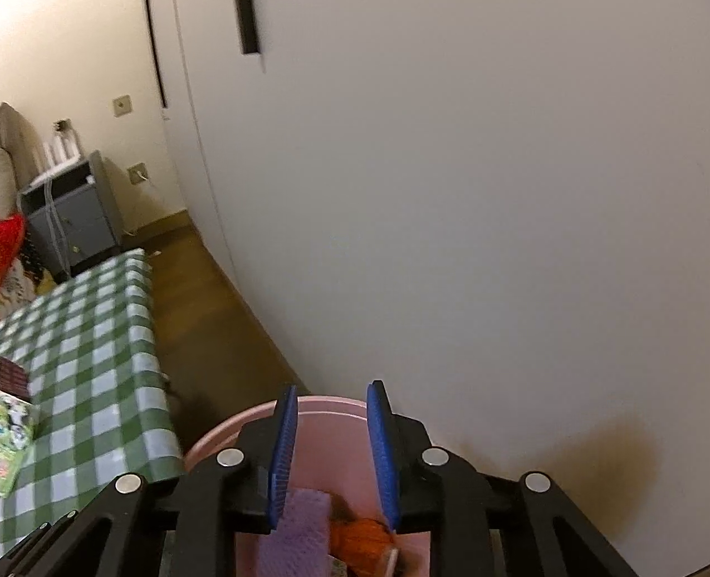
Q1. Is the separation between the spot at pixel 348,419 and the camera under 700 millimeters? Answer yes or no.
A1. yes

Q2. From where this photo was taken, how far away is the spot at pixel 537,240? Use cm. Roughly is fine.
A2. Maybe 13 centimeters.

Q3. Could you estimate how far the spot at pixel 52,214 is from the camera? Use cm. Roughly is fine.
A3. 84 centimeters from the camera.

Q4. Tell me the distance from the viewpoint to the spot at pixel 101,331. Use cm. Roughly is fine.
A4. It's 36 centimeters away.

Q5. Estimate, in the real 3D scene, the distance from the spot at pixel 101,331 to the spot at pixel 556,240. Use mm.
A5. roughly 487 millimeters

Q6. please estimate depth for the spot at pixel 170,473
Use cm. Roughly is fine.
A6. Roughly 21 centimeters from the viewpoint.

